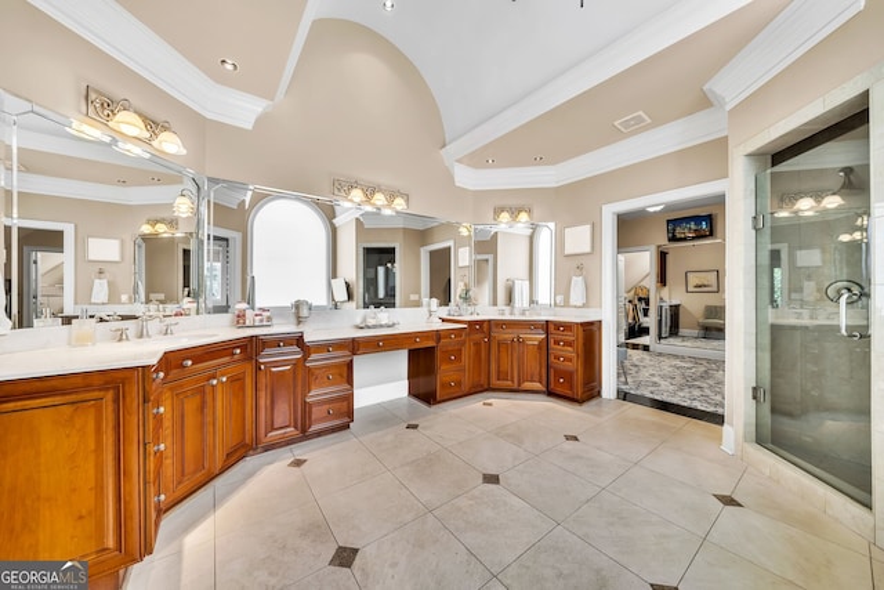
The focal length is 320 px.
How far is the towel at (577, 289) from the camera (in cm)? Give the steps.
Edge pixels: (577, 275), (577, 306)
Real size ≈ 37.4 cm
Size in pixels = 306 - 275 = 31 px
Distance from the camera = focal length * real size / size in pixels = 320 * 37.4 / 31 = 386.1 cm
